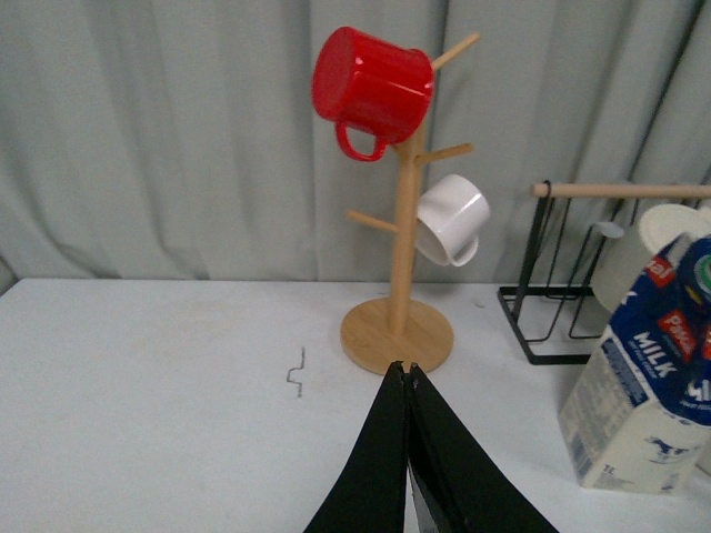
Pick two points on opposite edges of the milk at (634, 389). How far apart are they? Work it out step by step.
Actual span ≈ 16.4 cm
Opposite edges: (634, 282), (634, 492)
Span in pixels = 492 − 282 = 210 px
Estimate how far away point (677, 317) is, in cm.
29.9
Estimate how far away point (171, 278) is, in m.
0.586
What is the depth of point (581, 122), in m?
0.464
